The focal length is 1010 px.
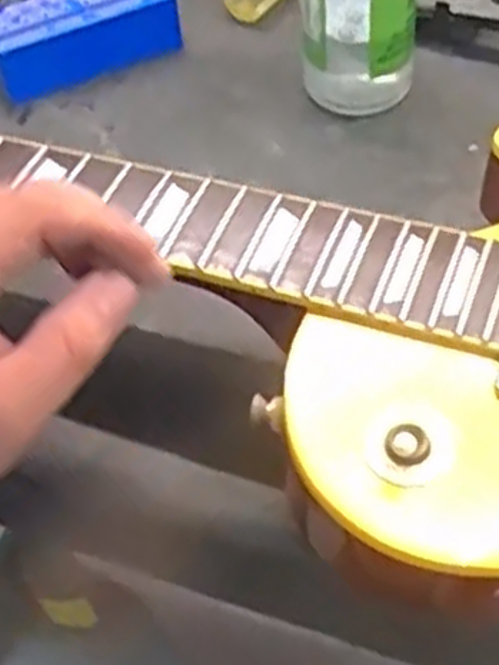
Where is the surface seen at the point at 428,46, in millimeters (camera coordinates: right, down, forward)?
(111, -177, 621)

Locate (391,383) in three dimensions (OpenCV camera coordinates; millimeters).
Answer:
(54, 20, 380)

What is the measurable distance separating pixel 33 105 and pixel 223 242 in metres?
0.239

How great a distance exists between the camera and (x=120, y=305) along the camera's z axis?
1.176 ft

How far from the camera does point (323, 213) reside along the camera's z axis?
1.404 ft

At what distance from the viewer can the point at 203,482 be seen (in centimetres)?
43.3

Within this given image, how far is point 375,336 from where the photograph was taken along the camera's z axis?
0.394 m

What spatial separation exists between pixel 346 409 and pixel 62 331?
0.109 m

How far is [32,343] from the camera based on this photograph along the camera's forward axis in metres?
0.346

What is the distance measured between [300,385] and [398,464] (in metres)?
0.050

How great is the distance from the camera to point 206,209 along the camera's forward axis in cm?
43.9

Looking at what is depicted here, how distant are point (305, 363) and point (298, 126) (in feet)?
0.795

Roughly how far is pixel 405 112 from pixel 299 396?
10.74 inches

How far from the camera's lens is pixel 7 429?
0.352 m

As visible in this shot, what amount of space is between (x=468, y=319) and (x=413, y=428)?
2.08 inches

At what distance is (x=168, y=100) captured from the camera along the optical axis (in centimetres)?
59.6

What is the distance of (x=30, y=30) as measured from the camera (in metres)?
0.604

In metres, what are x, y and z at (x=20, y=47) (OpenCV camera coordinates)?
(-0.133, -0.166, 0.598)
